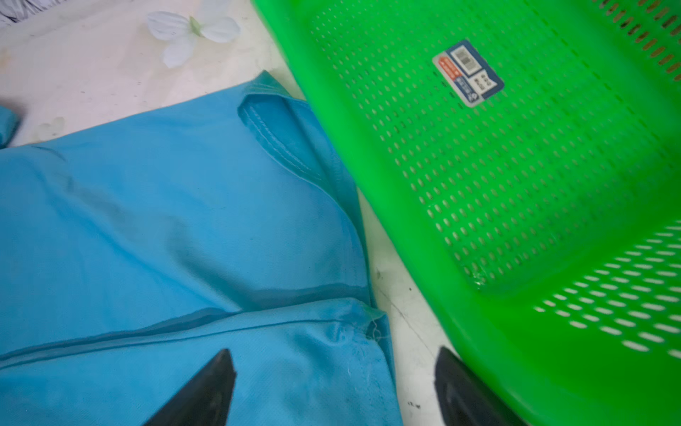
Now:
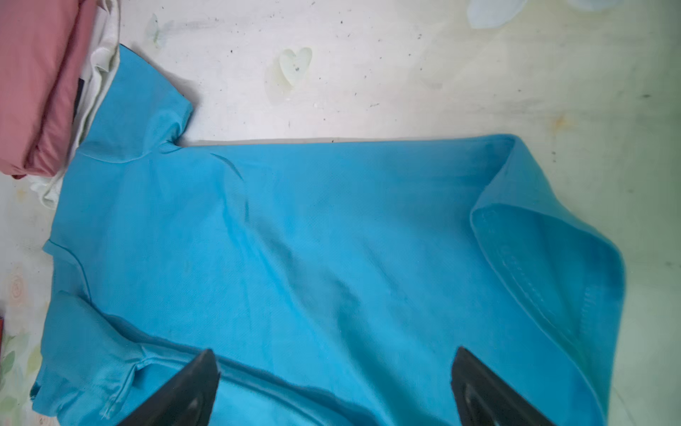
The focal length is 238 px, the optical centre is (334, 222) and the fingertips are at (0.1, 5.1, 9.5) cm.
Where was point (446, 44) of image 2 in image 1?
[157, 82]
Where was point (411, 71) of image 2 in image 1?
[139, 105]
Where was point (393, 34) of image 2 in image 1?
[121, 87]
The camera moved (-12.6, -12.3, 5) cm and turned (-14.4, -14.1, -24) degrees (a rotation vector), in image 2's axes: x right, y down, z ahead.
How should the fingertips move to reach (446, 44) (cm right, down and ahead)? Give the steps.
Same point in image 1: (157, 82)
Lens distortion: small
Corrected for the turn = (157, 82) rotated by (14.4, 14.1, 24) degrees = (293, -48)
Disparity in x = 293 - 446 = -153 px
Pixels from centre = 293 - 334 = -41 px
Depth = (focal length × move right - pixels from centre × move ahead) / disparity = (238 × (-12.6) - (-41) × 5) / (-153) = (-2998.8 - (-205)) / (-153) = -2793.8 / (-153) = 18.3 cm
Right of the camera ≈ 8.6 cm
Down from the camera ≈ -12.8 cm
Offset = (right, down, depth) - fingertips = (8.6, -12.8, 18.3) - (0.1, 5.1, 9.5) = (8.5, -17.9, 8.8) cm
Would closing now pinch that exact spot? no
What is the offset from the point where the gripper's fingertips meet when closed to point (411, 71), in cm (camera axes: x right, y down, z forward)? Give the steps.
Same point in image 1: (139, 105)
Lens distortion: small
Corrected for the turn = (139, 105) rotated by (14.4, 14.1, 24) degrees = (269, -23)
Disparity in x = 269 - 411 = -142 px
Pixels from centre = 269 - 334 = -65 px
Depth = (focal length × move right - pixels from centre × move ahead) / disparity = (238 × (-12.6) - (-65) × 5) / (-142) = (-2998.8 - (-325)) / (-142) = -2673.8 / (-142) = 18.8 cm
Right of the camera ≈ 6.1 cm
Down from the camera ≈ -11.1 cm
Offset = (right, down, depth) - fingertips = (6.1, -11.1, 18.8) - (0.1, 5.1, 9.5) = (6.0, -16.2, 9.3) cm
Would closing now pinch that exact spot? no
